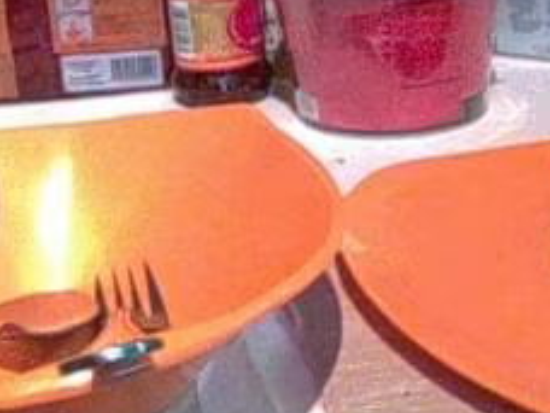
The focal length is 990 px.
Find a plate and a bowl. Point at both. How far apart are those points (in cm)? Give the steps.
Plate: at (416, 230), depth ≈ 35.8 cm
Bowl: at (389, 42), depth ≈ 47.6 cm
Gap in the image plane ≈ 7.6 cm
Depth gap = 47.6 − 35.8 = 11.8 cm
Distance = √(gap in the image plane² + depth gap²) = √(7.6² + 11.8²) = 14.0 cm
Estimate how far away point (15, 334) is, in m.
0.303
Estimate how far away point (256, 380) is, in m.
0.305
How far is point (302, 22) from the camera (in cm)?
49.4
